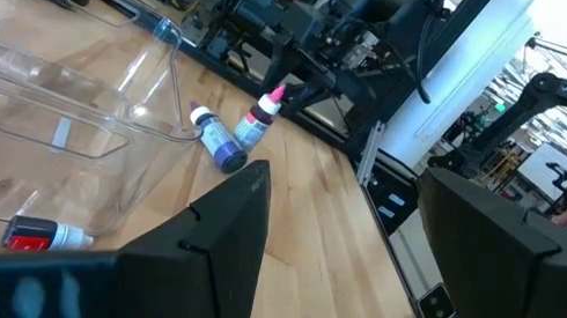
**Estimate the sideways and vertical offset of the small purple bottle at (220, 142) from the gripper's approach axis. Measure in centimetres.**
left: 12.0 cm, down: 12.3 cm

